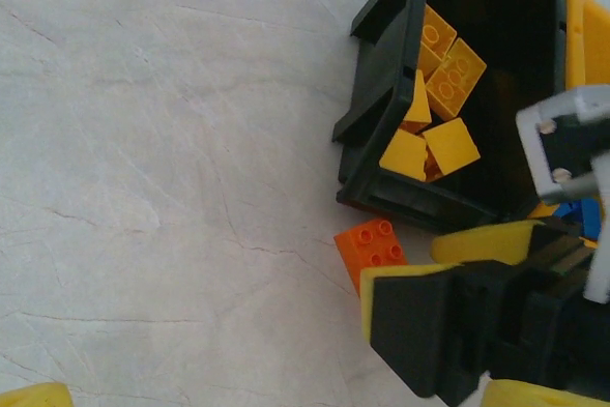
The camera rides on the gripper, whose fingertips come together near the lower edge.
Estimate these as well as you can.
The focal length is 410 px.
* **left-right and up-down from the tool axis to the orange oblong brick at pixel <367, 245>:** Right 5.7 centimeters and down 3.5 centimeters
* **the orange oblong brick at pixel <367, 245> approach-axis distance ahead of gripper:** 15.7 centimeters
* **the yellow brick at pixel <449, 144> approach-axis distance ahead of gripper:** 20.3 centimeters
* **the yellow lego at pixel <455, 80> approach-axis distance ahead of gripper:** 25.1 centimeters
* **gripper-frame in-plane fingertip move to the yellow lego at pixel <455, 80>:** Right 13.3 centimeters and up 5.5 centimeters
